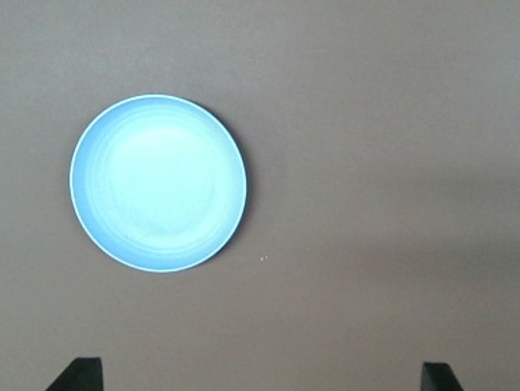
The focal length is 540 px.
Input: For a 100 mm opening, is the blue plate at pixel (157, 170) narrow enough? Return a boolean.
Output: false
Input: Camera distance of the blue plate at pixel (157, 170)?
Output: 61.5 cm
